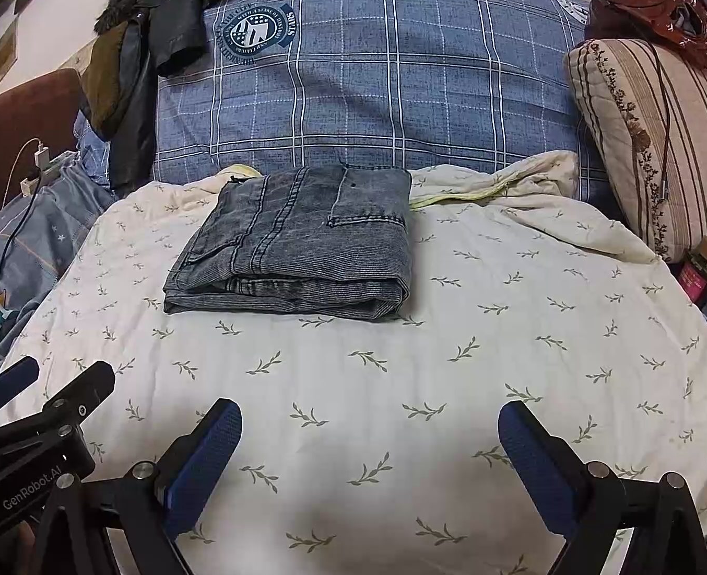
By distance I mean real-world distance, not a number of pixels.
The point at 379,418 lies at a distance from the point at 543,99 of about fifty-two centimetres.
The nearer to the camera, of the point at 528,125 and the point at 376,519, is the point at 376,519.
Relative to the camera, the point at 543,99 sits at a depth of thirty-eight centimetres.
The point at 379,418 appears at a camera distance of eighteen centimetres.
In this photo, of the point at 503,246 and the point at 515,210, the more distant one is the point at 515,210.
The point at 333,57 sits forty-two centimetres from the camera.
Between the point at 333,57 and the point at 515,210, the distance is thirty-six centimetres.
